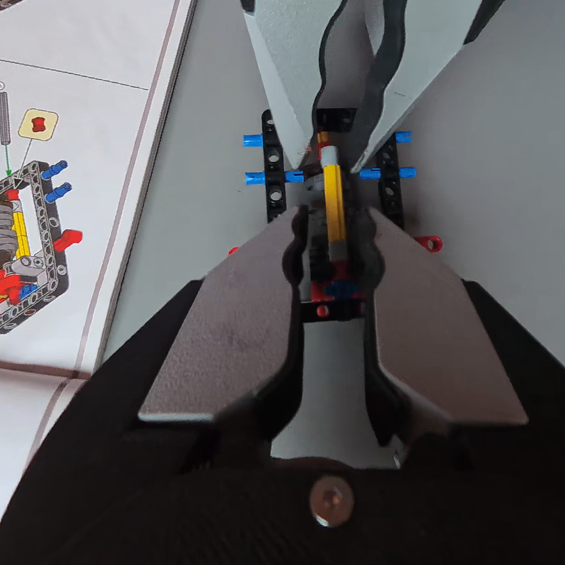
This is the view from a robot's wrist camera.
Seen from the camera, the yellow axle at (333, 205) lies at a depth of 146 millimeters.
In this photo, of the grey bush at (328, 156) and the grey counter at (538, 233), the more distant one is the grey counter.
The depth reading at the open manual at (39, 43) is 180 millimeters.
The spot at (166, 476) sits 63 millimeters from the camera.
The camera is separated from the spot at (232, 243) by 176 millimeters.
